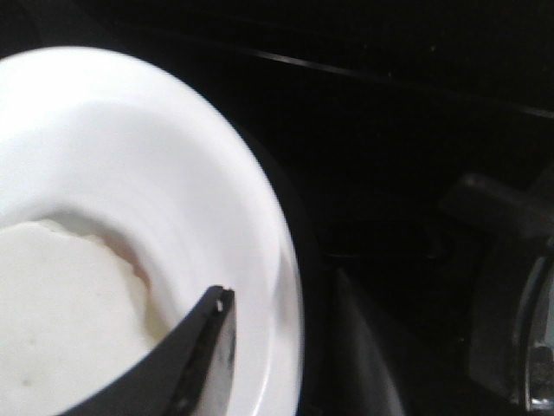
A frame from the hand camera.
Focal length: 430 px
In this image, the depth of the point at (357, 70) is roughly 15.0 centimetres.
From the lens, the point at (371, 190) is about 14.6 centimetres away.
Seen from the camera, the point at (358, 167) lies at a depth of 14.8 centimetres.
In this image, the depth of the point at (312, 186) is roughly 15.1 centimetres.
Of the point at (75, 282) and the point at (409, 310), the more distant from the viewpoint is the point at (75, 282).
The estimated depth of the point at (67, 81) from the camera is 15.7 centimetres.
